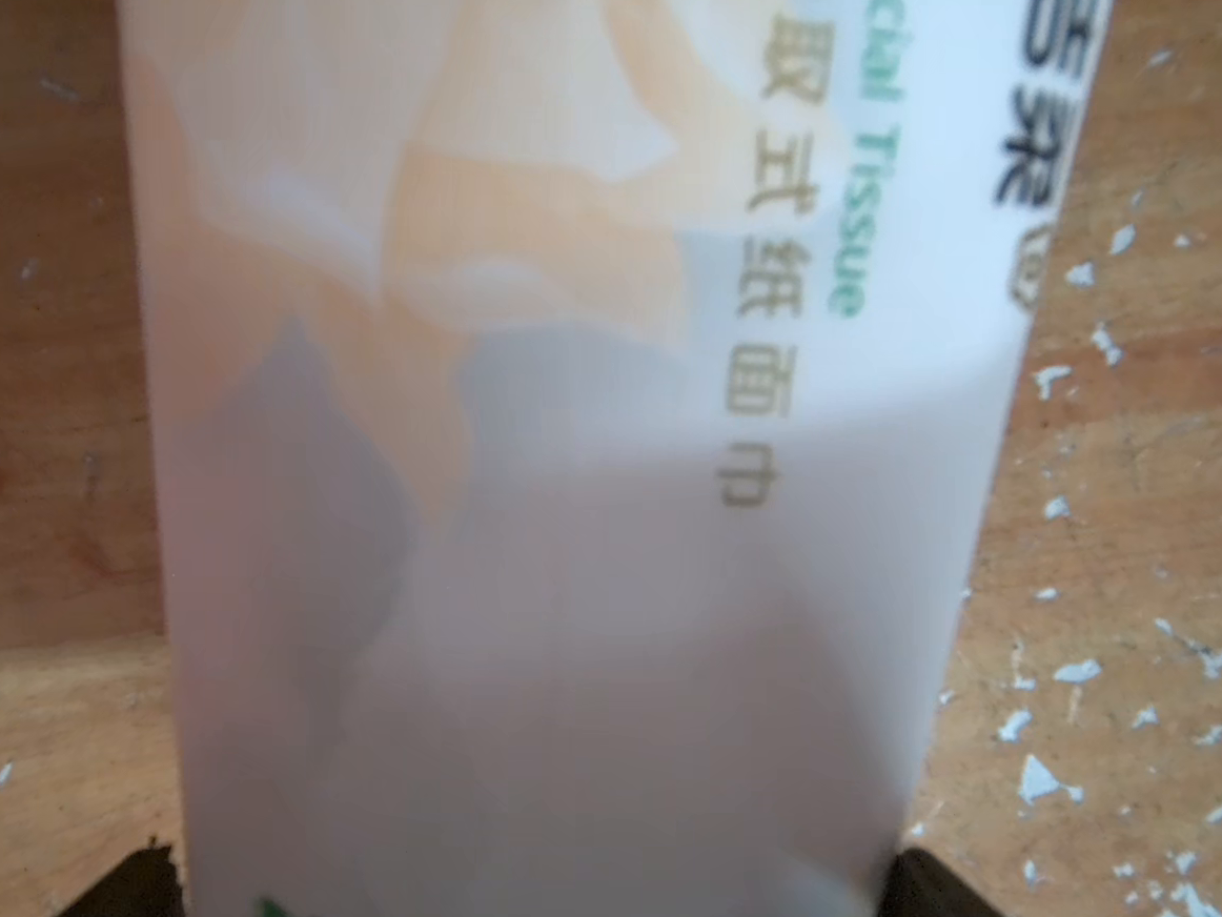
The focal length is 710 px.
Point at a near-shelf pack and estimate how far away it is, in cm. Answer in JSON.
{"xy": [570, 415], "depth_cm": 6.4}
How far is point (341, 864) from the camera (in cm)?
7.4
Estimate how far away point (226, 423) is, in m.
0.06
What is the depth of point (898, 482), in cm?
7.0
